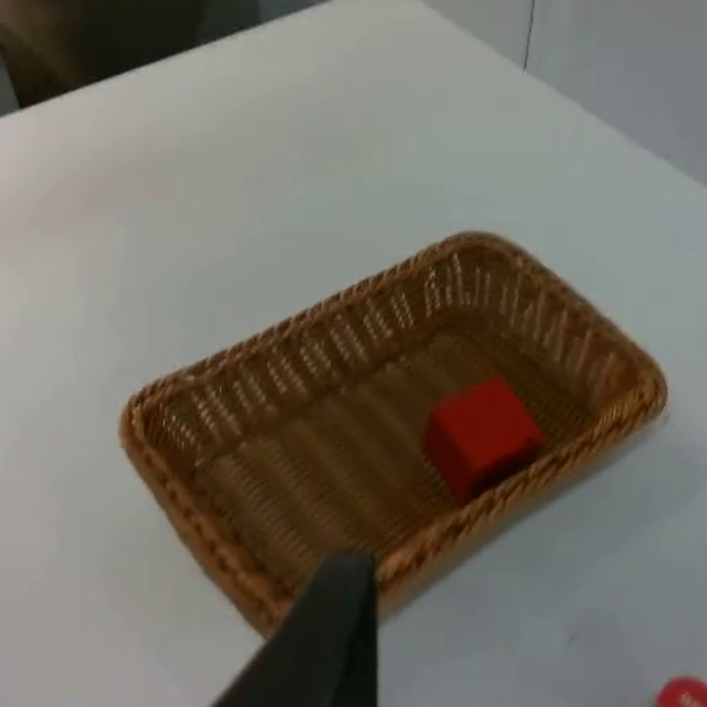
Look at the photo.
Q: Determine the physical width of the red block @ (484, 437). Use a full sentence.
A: Measured across, the red block @ (484, 437) comes to 6.6 cm.
